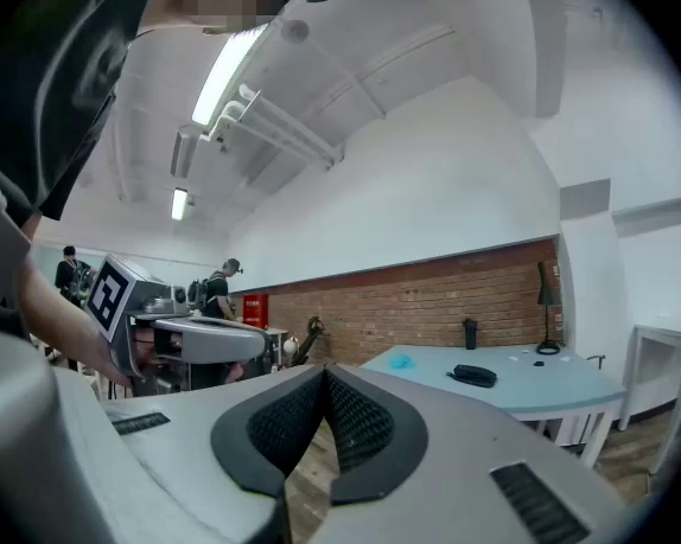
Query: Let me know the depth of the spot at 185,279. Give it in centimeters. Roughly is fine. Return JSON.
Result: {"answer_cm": 300}
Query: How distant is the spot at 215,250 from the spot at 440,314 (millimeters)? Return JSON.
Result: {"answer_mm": 4325}
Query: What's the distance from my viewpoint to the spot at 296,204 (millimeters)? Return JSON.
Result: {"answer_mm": 2224}
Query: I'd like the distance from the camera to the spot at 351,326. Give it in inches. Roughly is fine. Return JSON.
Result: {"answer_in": 67}
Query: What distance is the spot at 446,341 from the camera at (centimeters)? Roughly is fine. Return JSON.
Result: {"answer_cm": 119}
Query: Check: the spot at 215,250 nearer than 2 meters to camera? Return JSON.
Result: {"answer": false}
